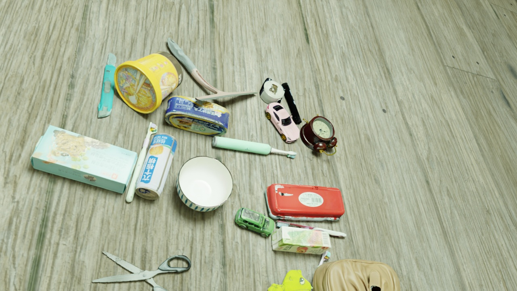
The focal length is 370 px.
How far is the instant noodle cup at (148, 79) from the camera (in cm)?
84.0
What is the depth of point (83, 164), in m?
0.69
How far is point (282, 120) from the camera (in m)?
0.97
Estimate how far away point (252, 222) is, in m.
0.79
